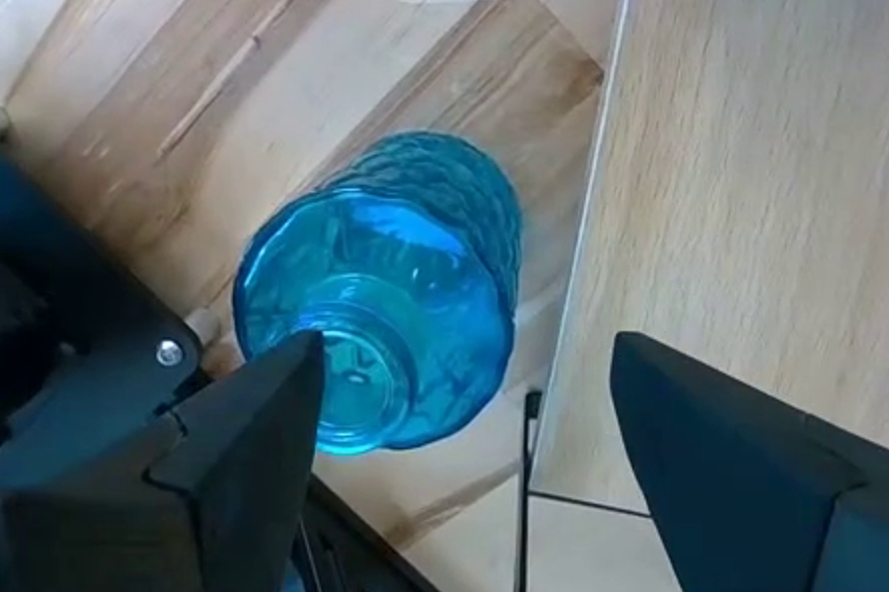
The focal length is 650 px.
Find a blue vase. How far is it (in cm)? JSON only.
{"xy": [382, 316], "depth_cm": 11.9}
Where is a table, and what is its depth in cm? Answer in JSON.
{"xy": [253, 21], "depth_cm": 20.9}
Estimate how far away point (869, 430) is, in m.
0.171
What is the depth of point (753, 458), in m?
0.069
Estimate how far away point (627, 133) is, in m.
0.158
